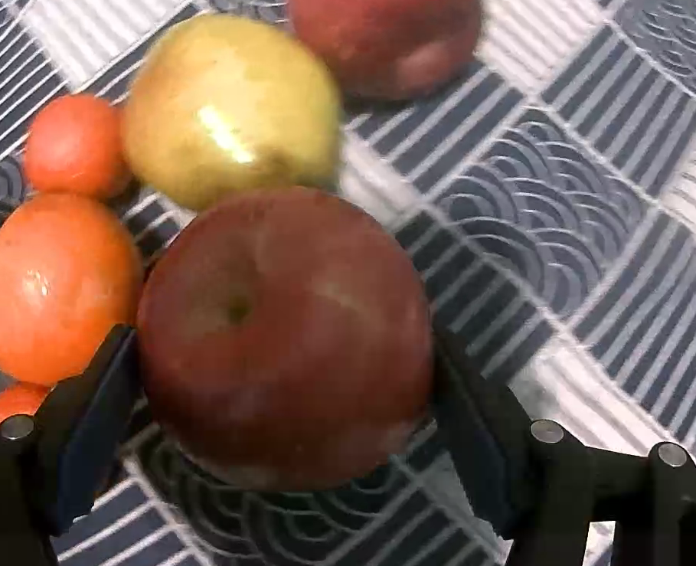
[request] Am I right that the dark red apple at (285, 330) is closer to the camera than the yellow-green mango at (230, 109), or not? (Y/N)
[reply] Y.
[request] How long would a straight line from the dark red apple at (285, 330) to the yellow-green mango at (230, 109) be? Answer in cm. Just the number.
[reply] 7.0
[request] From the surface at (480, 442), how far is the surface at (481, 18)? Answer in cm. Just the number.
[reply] 14.7
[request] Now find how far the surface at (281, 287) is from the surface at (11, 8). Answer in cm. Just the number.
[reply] 24.9
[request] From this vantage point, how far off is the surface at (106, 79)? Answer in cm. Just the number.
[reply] 18.6
